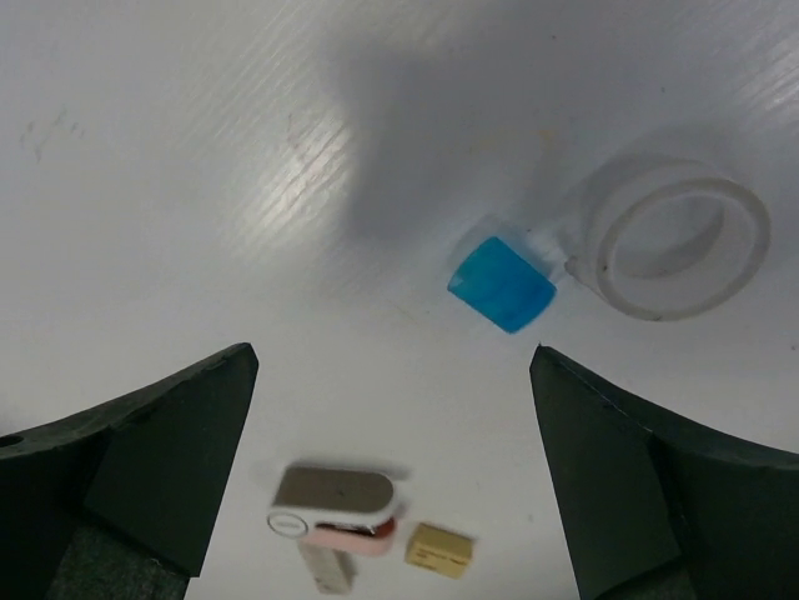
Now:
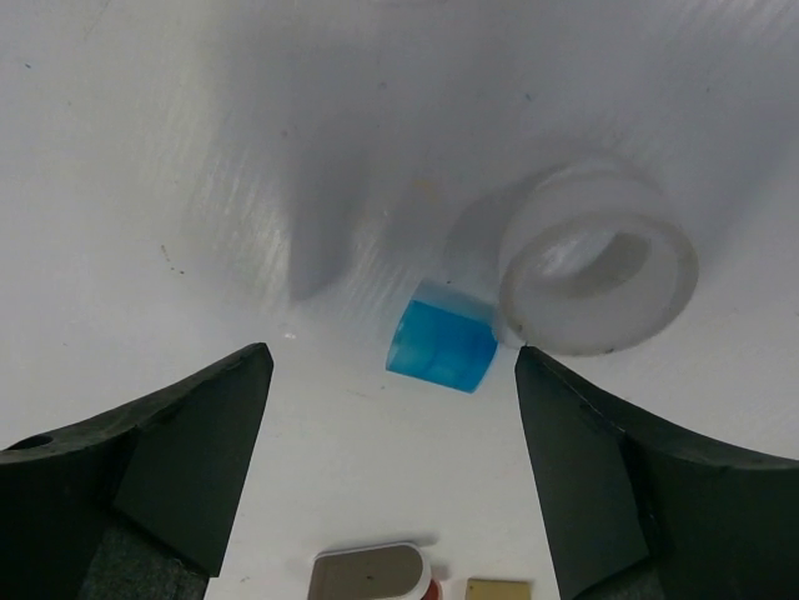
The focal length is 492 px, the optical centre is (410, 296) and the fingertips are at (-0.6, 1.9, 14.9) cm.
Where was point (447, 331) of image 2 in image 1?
[512, 273]
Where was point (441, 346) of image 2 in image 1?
[506, 283]
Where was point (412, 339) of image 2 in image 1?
[479, 272]
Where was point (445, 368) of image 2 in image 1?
[497, 305]
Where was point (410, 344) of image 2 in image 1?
[476, 275]
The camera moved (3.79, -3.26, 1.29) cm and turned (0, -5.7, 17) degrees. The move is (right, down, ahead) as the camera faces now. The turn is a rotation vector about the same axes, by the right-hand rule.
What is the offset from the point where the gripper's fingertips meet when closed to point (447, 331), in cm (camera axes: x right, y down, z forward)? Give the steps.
Same point in image 1: (512, 273)
Lens distortion: small
Corrected for the turn = (512, 273) rotated by (0, 5.7, -17) degrees = (552, 236)
Shift in x = 552 - 447 = 105 px
Pixels from centre = 552 - 410 = 142 px
Depth = (focal length * move right - pixels from centre * move ahead) / shift = (492 * 3.79 - 142 * 1.29) / 105 = (1864.68 - 183.18) / 105 = 1681.5 / 105 = 16.0 cm
Right of the camera = (x - centre x) * depth / focal length = (447 - 410) * 16.0 / 492 = 1.2 cm
Down from the camera = (y - centre y) * depth / focal length = (331 - 296) * 16.0 / 492 = 1.1 cm
Offset = (right, down, depth) - fingertips = (1.2, 1.1, 16.0) - (-0.6, 1.9, 14.9) = (1.8, -0.8, 1.1) cm
Would the fingertips close on that exact spot? maybe
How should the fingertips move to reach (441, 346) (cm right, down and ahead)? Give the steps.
Same point in image 1: (506, 283)
Lens distortion: small
Corrected for the turn = (506, 283) rotated by (0, 5.7, -17) degrees = (549, 247)
Shift in x = 549 - 441 = 108 px
Pixels from centre = 549 - 410 = 139 px
Depth = (focal length * move right - pixels from centre * move ahead) / shift = (492 * 3.79 - 139 * 1.29) / 108 = (1864.68 - 179.31) / 108 = 1685.37 / 108 = 15.6 cm
Right of the camera = (x - centre x) * depth / focal length = (441 - 410) * 15.6 / 492 = 1.0 cm
Down from the camera = (y - centre y) * depth / focal length = (346 - 296) * 15.6 / 492 = 1.6 cm
Offset = (right, down, depth) - fingertips = (1.0, 1.6, 15.6) - (-0.6, 1.9, 14.9) = (1.6, -0.3, 0.7) cm
Would the fingertips close on that exact spot? maybe
